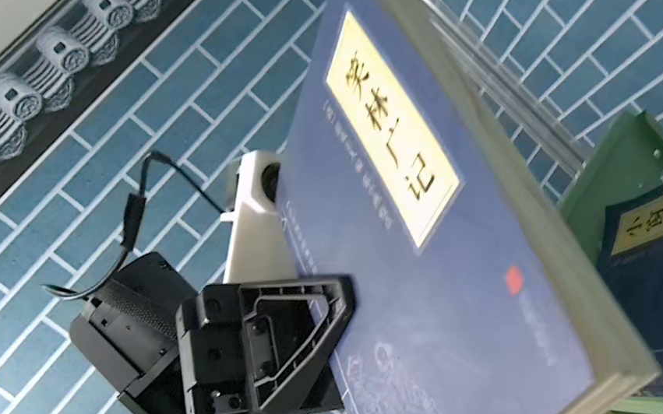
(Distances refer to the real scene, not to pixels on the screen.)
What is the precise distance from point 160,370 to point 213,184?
0.47 m

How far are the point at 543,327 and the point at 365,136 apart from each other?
10.9 centimetres

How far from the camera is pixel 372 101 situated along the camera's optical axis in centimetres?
21.0

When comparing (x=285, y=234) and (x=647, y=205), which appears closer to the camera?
(x=285, y=234)

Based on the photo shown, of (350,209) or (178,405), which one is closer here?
(350,209)

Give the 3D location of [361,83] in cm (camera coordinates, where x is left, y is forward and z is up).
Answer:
(-1.4, 21.7, 4.2)

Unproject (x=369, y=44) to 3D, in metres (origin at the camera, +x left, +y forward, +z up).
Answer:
(-0.017, 0.211, 0.054)

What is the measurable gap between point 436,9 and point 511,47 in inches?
4.98

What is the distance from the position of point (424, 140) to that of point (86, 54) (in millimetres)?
725

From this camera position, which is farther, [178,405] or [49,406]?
[49,406]

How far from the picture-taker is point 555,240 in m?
0.14

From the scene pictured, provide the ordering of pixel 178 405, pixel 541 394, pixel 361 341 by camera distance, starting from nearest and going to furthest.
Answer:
pixel 541 394
pixel 361 341
pixel 178 405

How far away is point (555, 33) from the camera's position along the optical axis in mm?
697

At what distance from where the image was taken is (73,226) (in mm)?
765

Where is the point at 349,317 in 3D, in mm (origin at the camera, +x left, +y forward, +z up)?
(-8, 218, -44)

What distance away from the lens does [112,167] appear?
30.85 inches

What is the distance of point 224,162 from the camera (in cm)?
79.4

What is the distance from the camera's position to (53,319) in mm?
739

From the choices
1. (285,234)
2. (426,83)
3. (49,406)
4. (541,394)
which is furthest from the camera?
(49,406)

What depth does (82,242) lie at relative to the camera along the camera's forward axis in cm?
76.2

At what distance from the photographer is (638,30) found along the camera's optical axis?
0.59 m

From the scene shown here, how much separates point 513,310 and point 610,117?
0.69 meters

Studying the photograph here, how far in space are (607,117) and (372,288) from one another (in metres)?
0.66
